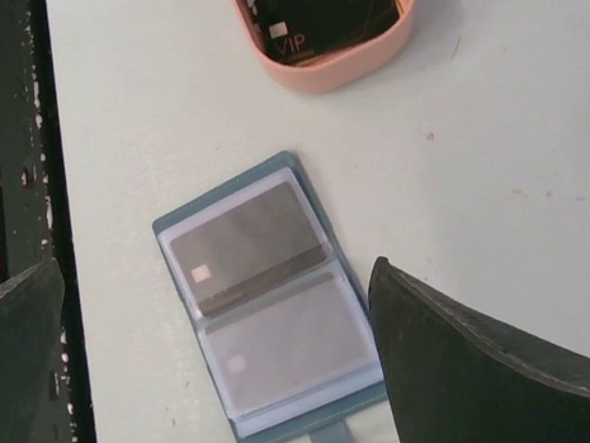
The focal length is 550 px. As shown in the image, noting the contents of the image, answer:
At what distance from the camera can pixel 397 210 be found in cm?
33.6

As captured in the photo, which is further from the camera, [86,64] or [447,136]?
[86,64]

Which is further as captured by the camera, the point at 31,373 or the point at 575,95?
the point at 575,95

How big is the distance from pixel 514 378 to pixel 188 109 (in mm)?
325

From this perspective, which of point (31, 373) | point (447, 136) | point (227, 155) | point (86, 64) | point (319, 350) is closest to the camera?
point (31, 373)

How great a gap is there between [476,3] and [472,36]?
22 millimetres

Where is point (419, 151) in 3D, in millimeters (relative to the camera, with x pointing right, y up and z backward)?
(73, 42, -341)

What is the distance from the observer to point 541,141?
1.083 feet

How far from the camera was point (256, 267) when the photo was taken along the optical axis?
33.4cm

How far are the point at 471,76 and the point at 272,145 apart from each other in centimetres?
12.6

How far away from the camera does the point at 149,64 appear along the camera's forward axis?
386 millimetres

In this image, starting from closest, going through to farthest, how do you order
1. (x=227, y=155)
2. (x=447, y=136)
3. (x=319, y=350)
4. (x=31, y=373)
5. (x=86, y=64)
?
(x=31, y=373)
(x=319, y=350)
(x=447, y=136)
(x=227, y=155)
(x=86, y=64)

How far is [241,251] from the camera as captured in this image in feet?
1.108

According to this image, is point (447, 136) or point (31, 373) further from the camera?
point (447, 136)

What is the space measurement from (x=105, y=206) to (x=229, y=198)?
95mm

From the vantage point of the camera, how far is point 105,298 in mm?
358

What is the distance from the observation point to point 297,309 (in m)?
0.324

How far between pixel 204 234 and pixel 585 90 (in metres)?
0.235

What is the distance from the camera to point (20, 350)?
11.1cm

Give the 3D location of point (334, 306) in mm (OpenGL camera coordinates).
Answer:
(21, -49, -322)

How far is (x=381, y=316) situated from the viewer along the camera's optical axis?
142 mm

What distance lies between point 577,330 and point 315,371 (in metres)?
0.139

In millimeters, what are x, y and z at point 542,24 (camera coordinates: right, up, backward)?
(144, 116, -343)
